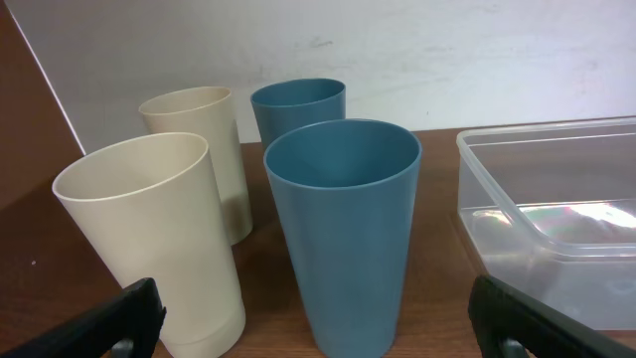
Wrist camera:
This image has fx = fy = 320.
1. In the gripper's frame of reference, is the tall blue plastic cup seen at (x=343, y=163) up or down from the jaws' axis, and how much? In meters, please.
It's 0.023 meters down in the gripper's frame.
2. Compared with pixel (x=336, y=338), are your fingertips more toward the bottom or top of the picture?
The fingertips are closer to the top edge than pixel (x=336, y=338).
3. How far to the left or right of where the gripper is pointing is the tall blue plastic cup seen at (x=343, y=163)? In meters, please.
0.018 meters right or so.
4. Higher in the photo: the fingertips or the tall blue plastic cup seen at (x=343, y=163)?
In the photo, the tall blue plastic cup seen at (x=343, y=163) appears higher than the fingertips.
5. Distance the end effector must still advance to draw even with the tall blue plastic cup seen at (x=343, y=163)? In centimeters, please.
Approximately 15.1 centimeters.
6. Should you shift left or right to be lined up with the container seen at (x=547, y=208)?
The container seen at (x=547, y=208)? right.
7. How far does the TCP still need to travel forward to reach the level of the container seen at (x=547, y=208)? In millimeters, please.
Approx. 253 millimeters.
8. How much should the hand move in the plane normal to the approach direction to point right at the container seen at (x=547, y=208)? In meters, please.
Shift 0.268 meters right and 0.123 meters down.
